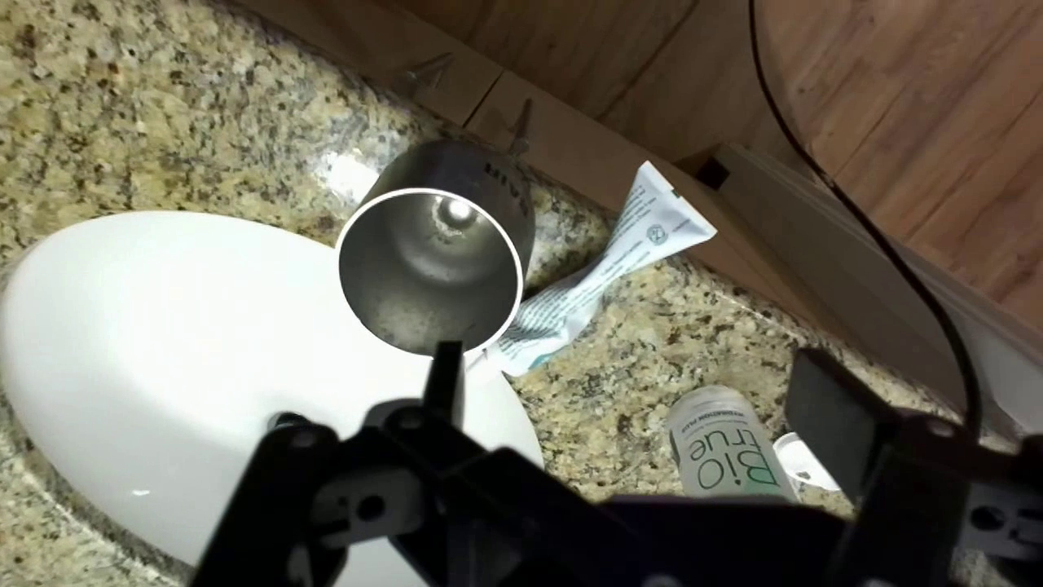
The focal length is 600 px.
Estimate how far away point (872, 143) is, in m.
1.154
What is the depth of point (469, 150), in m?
0.290
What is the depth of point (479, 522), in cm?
9.1
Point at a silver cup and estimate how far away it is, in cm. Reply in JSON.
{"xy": [440, 231], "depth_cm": 36.2}
